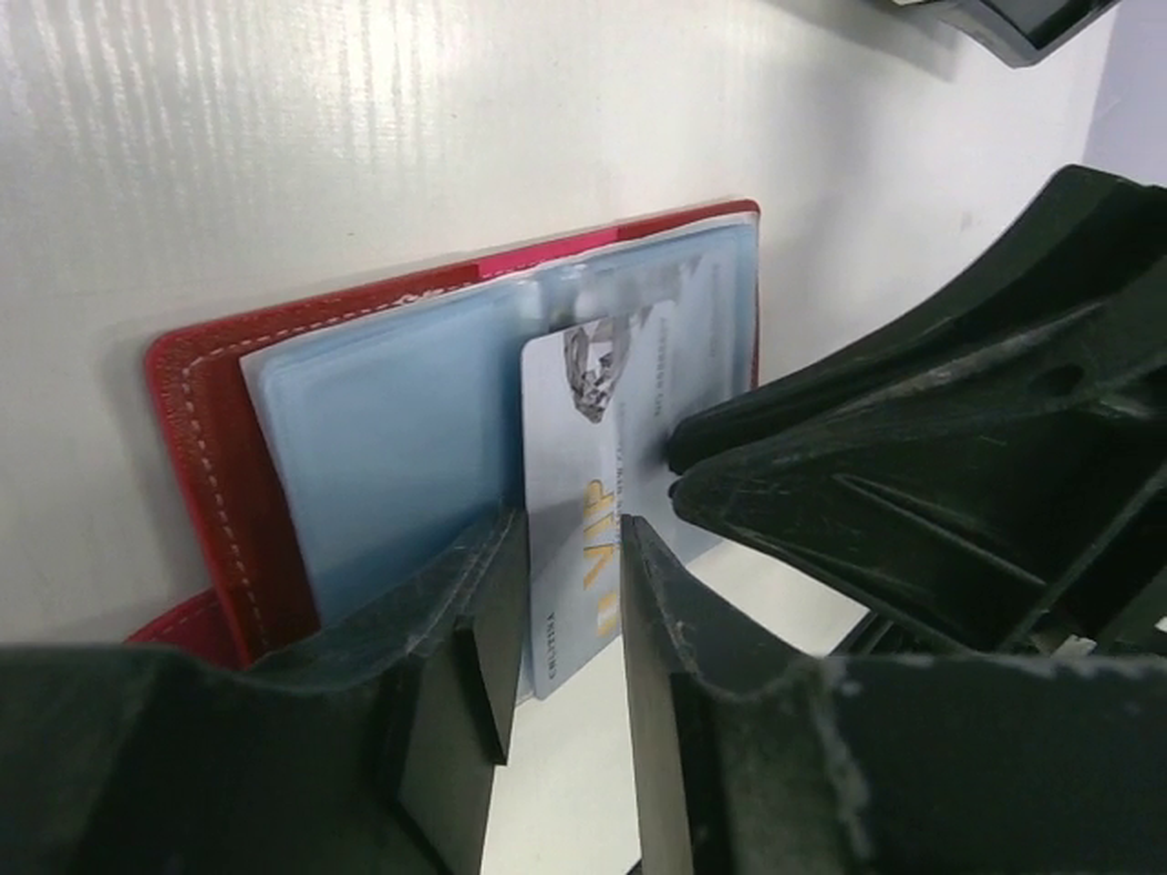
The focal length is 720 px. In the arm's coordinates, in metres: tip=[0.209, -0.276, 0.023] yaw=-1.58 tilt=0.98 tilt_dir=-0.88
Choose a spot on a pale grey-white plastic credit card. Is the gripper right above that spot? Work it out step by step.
Pale grey-white plastic credit card: at (593, 438)
Going straight down, the gripper lands at: (547, 513)
Offset right in the image ≈ 0.014 m
Offset up in the image ≈ 0.013 m
Image right, in the arm's axes = (cos(yaw), sin(yaw)) = (cos(-1.58), sin(-1.58)) = (-0.009, -1.000)
Image up, in the arm's axes = (-sin(yaw), cos(yaw)) = (1.000, -0.009)
Move = offset right × image right + offset up × image up = 0.014 × (-0.009, -1.000) + 0.013 × (1.000, -0.009) = (0.013, -0.014) m
Target = tip + move = (0.209, -0.276) + (0.013, -0.014) = (0.222, -0.290) m
Distance to move = √(0.013² + (-0.014)²) = 0.019 m
Lined up (within 0.02 m)? 0.019 < 0.02, so yes
